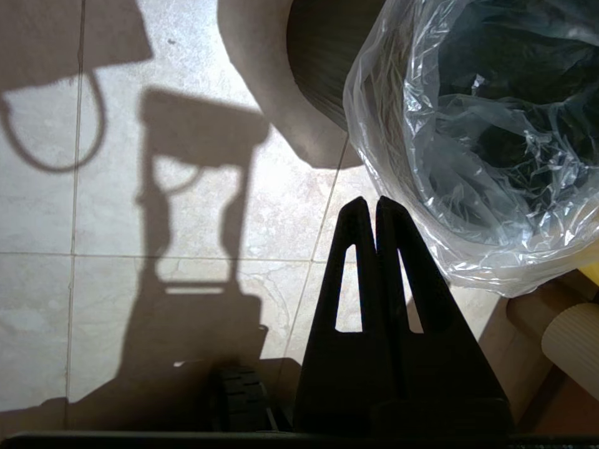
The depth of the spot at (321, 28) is 0.41 m.
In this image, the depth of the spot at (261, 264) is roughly 0.59 m.
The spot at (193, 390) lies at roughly 0.65 m from the camera.
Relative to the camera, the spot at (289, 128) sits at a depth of 0.52 m.
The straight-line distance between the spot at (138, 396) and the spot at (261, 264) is 0.27 m.
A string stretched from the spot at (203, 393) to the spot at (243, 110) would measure 0.45 m.
